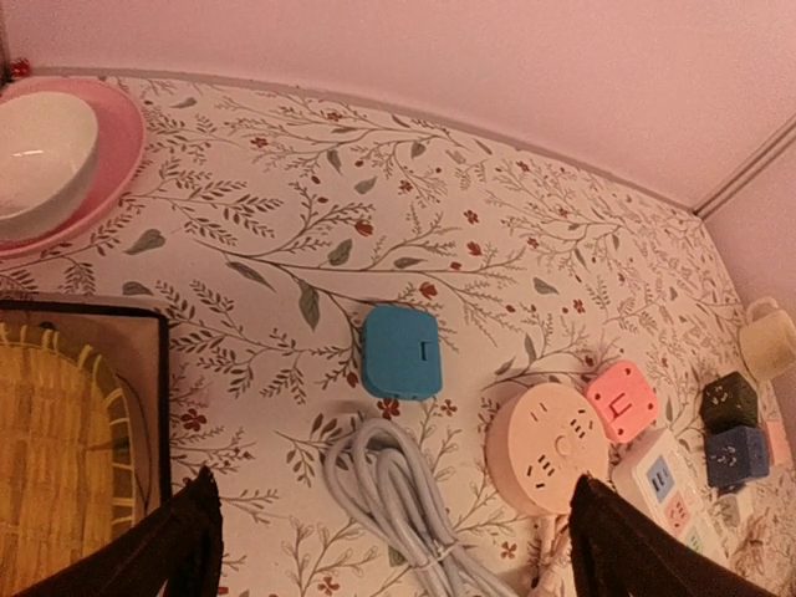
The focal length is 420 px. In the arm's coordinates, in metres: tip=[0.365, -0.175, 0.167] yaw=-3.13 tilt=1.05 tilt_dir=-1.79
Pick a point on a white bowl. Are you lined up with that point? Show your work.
White bowl: at (47, 129)
Spot straight below the gripper: (294, 517)
Gap right in the picture ≈ -0.220 m
Gap up in the picture ≈ 0.203 m
Picture right, in the arm's axes = (cos(yaw), sin(yaw)) = (cos(-3.13), sin(-3.13)) = (-1.000, -0.012)
Picture up, in the arm's axes = (-sin(yaw), cos(yaw)) = (0.012, -1.000)
Move = gap right · picture right + gap up · picture up = -0.220 · (-1.000, -0.012) + 0.203 · (0.012, -1.000) = (0.222, -0.200) m
Goal = tip + move = (0.365, -0.175) + (0.222, -0.200) = (0.587, -0.375) m
Distance to move = √(0.222² + (-0.200)²) = 0.299 m
Lined up (within 0.02 m)? 0.299 ≥ 0.02, so no
